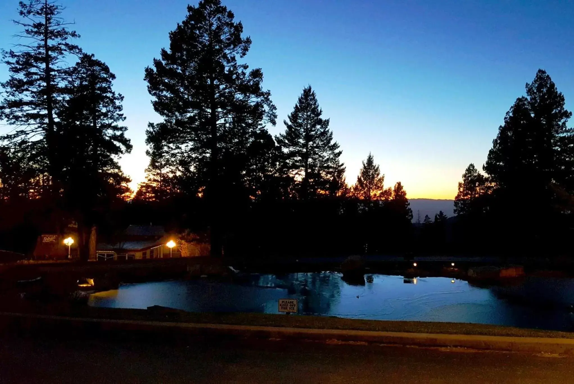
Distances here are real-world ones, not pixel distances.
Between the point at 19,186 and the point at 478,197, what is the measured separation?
44.1m

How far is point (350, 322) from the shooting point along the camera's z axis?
35.6ft

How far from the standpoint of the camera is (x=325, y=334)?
9.40 metres

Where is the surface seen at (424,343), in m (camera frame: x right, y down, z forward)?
(2.50, 2.77, 8.95)

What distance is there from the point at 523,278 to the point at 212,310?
21593mm

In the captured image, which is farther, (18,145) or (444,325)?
(18,145)

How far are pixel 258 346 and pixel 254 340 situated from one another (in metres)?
0.44

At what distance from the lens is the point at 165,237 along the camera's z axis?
48.9 metres

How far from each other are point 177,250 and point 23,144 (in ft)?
67.5

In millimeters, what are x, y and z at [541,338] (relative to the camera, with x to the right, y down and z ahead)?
(4763, 2727, 9180)

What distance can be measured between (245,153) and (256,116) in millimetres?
2809

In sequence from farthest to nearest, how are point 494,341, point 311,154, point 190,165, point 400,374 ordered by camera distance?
1. point 311,154
2. point 190,165
3. point 494,341
4. point 400,374

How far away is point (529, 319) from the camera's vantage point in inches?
663

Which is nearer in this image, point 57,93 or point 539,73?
point 57,93

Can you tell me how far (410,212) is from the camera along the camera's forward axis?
7000 cm

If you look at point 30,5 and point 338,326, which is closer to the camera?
point 338,326

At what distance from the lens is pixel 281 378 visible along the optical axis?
278 inches

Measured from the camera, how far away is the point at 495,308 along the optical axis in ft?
63.9

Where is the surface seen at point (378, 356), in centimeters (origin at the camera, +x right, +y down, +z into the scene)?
(154, 277, 827)

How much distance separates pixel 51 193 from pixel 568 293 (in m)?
30.0

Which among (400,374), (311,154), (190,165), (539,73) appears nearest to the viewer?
(400,374)

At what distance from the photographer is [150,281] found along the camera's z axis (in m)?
26.8

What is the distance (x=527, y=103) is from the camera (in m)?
46.1
